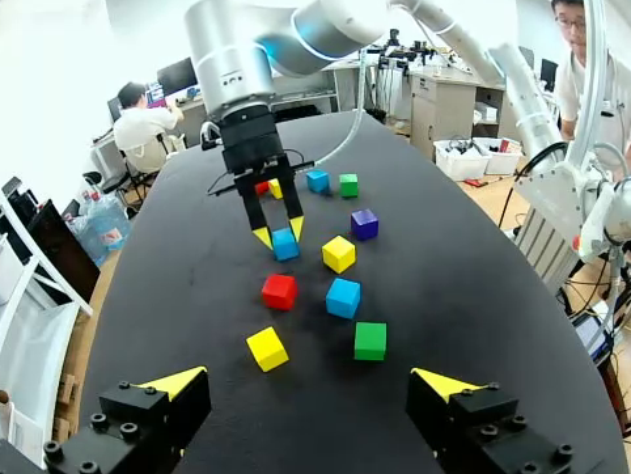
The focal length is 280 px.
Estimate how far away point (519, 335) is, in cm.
25.1
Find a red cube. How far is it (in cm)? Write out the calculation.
Position in the image: (282, 288)
Edge pixels: (279, 275), (279, 308)
Apparent size = 308 − 275 = 33 px
Actual size ≈ 3.9 cm
Distance = focal length × actual size ÷ apparent size = 280 × 3.9 ÷ 33 = 33.1 cm
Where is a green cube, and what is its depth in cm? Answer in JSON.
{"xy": [371, 334], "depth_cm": 26.1}
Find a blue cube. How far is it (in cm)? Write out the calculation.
Position in the image: (344, 292)
Edge pixels: (337, 314), (349, 281)
Apparent size = √((349 − 337)² + (314 − 281)²) = 35 px
Actual size ≈ 3.9 cm
Distance = focal length × actual size ÷ apparent size = 280 × 3.9 ÷ 35 = 31.2 cm
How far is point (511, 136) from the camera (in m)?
1.692
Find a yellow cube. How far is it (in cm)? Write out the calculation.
Position in the image: (270, 354)
Edge pixels: (259, 333), (276, 366)
Apparent size = √((276 − 259)² + (366 − 333)²) = 37 px
Actual size ≈ 3.8 cm
Distance = focal length × actual size ÷ apparent size = 280 × 3.8 ÷ 37 = 28.8 cm
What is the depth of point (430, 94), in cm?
159.5
